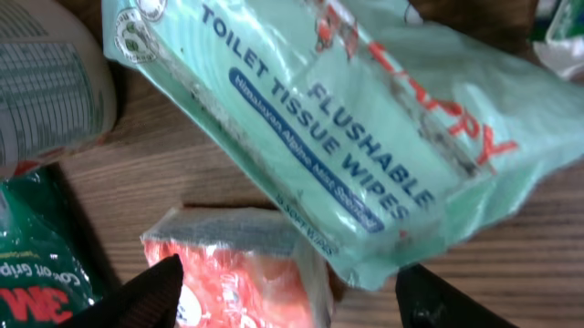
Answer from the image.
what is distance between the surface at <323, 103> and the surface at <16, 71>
9.7 centimetres

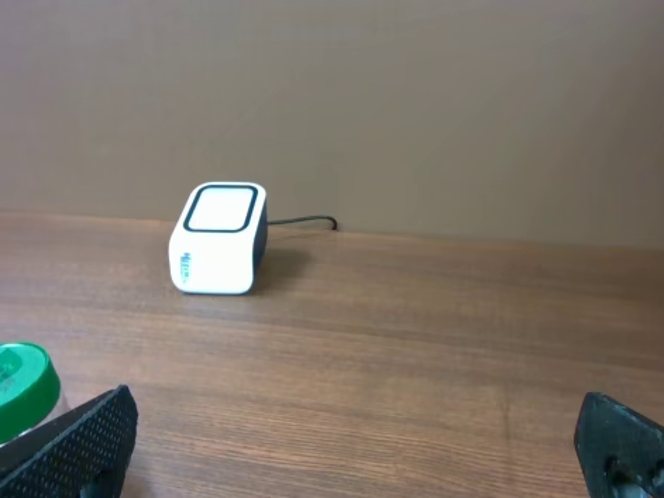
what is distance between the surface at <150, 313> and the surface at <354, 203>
30.0 centimetres

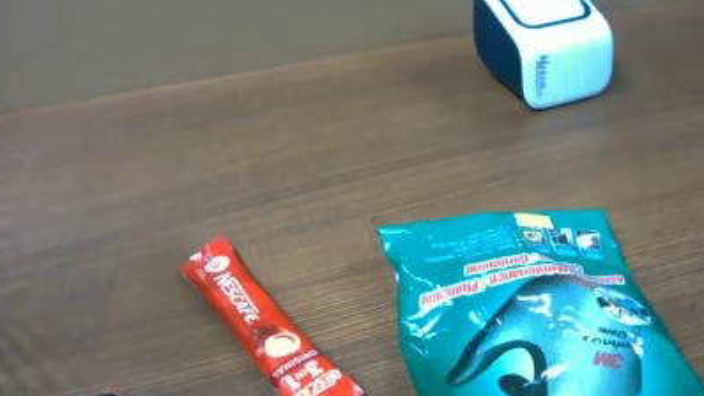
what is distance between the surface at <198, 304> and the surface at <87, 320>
6.4 centimetres

